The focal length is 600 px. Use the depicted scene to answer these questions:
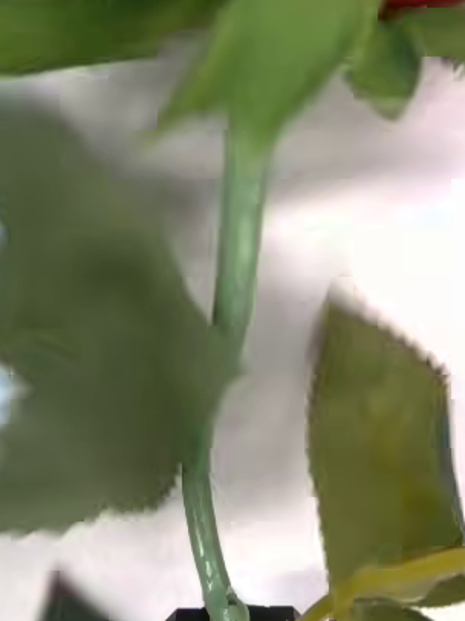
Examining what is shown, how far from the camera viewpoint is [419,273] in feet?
0.37

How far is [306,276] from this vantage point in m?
0.12

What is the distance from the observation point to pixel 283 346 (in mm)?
118

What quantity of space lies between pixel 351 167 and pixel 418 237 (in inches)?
0.70

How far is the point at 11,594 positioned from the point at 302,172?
117 mm

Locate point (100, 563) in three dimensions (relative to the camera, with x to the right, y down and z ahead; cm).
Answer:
(-3.0, 5.8, 13.4)

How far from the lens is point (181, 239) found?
11.5cm

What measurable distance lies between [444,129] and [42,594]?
132 millimetres

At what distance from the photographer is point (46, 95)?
11.1cm

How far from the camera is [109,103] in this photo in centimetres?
11.1

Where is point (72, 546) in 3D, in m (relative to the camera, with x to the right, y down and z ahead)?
(-0.036, 0.054, 0.134)

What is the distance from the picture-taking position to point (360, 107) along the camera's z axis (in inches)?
4.20

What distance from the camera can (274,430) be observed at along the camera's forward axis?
0.12 meters

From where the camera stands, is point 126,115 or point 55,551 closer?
point 126,115

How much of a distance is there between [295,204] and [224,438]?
49mm

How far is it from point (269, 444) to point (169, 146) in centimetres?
6.2

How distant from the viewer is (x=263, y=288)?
115 mm

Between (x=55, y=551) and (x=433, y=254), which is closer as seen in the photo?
(x=433, y=254)

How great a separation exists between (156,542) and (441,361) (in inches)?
2.84

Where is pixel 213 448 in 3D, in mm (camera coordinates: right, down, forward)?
(-4, 29, 124)
